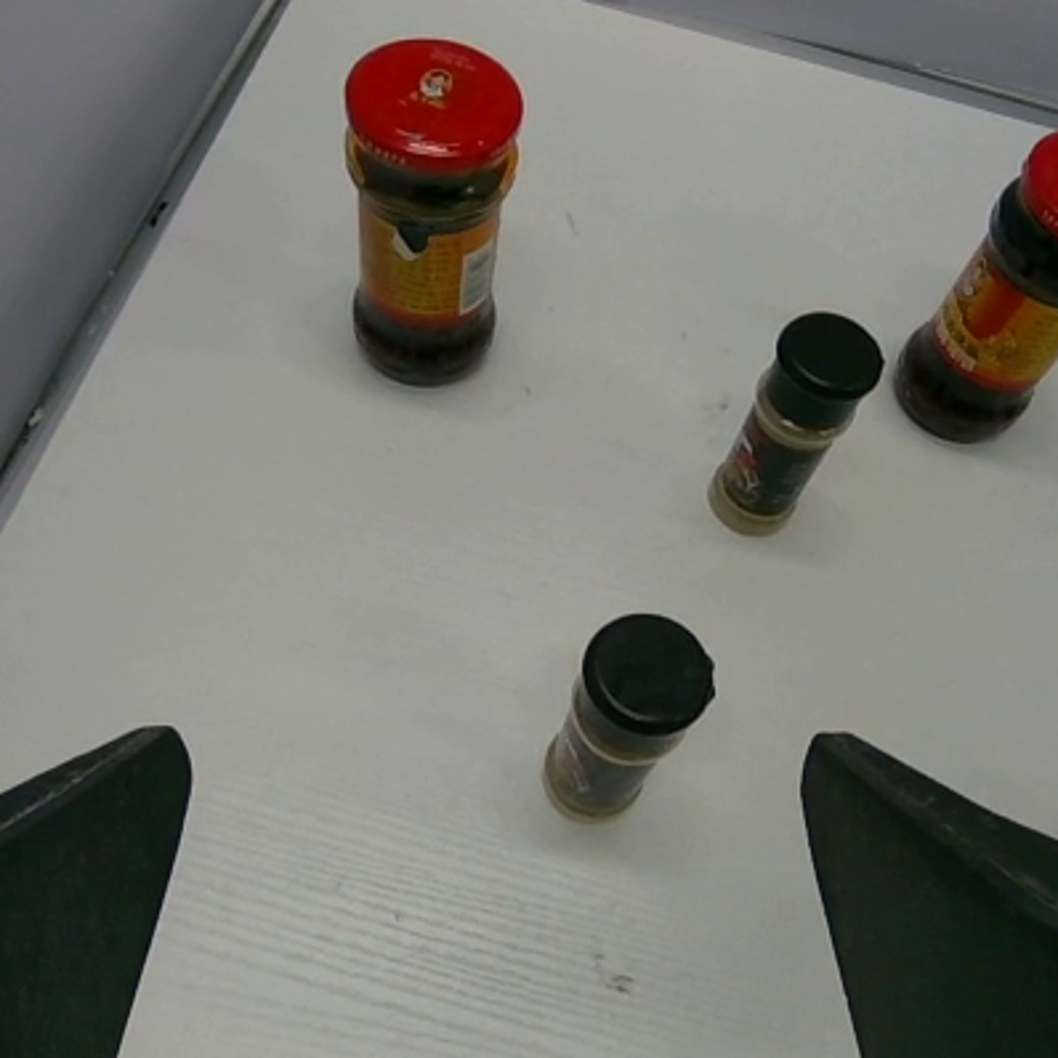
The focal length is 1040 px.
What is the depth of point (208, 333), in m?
0.488
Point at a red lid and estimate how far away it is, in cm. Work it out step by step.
Position in the image: (429, 102)
Endpoints: (346, 106), (522, 106)
Size in pixels = 522 - 346 = 176 px
Actual size ~ 6.4 cm
Distance = focal length * actual size / size in pixels = 1040 * 6.4 / 176 = 37.8 cm
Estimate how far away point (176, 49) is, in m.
0.548
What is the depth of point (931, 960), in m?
0.103
